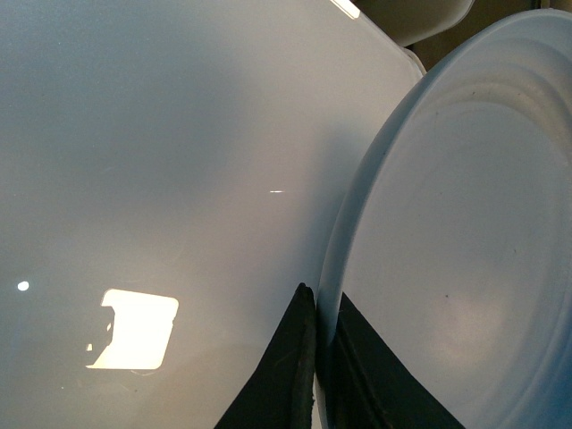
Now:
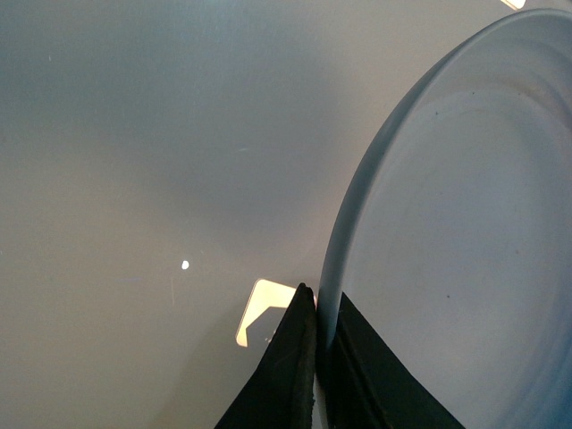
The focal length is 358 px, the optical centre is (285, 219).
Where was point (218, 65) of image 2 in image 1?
out of view
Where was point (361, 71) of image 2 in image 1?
out of view
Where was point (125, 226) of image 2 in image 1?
out of view
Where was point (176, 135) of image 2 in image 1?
out of view
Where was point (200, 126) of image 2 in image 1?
out of view
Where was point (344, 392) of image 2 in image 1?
on the gripper
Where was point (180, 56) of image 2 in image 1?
out of view
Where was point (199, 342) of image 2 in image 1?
out of view
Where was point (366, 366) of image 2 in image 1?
on the gripper
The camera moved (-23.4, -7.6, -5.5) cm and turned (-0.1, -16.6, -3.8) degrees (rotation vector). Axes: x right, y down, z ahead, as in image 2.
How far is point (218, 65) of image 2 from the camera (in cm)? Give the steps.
Match in image 1: out of view, so can't triangulate
Depth by eye ≈ 30.2 cm
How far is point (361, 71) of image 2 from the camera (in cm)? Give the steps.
Match in image 1: out of view, so can't triangulate
Depth by eye ≈ 34.8 cm
